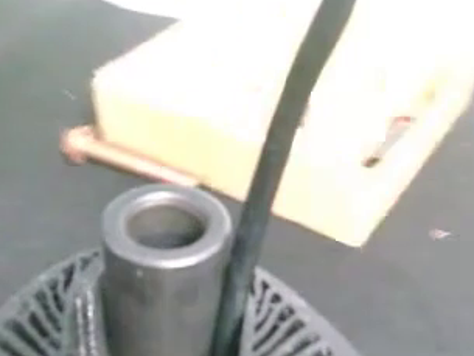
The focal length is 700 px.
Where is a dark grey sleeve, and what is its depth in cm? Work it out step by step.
Pixel: (156, 345)
Edges: (102, 300), (218, 305)
Size in pixels = sqrt((218 - 102)^2 + (305 - 300)^2) = 116 px
True size ≈ 1.9 cm
Distance from the camera = focal length * true size / size in pixels = 700 * 1.9 / 116 = 11.5 cm
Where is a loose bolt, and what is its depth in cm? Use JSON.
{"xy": [131, 160], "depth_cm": 35.8}
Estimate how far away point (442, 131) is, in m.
0.396
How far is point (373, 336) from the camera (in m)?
0.293
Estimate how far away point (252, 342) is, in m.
0.104
